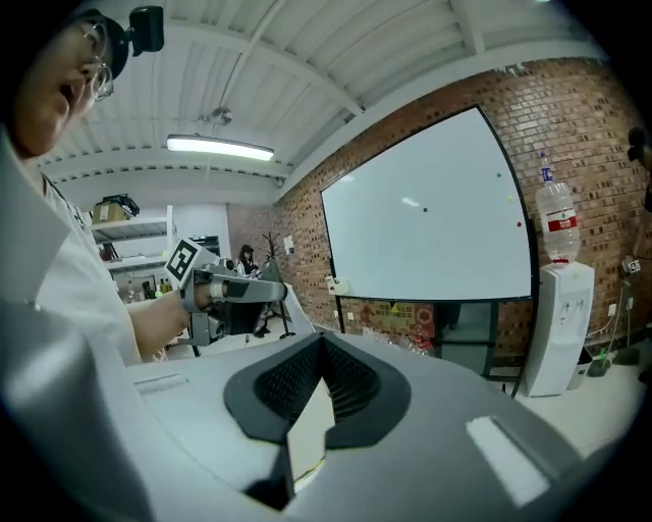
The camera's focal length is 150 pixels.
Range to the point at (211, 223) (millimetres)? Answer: It's roughly 5891 mm from the lens.
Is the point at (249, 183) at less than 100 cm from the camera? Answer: No.
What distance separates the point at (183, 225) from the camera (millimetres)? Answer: Maybe 5121 mm.
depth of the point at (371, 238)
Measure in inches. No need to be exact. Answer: Roughly 36 in from the viewpoint.
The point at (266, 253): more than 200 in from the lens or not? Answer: No.
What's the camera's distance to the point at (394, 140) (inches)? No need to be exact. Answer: Somewhere near 46 in.
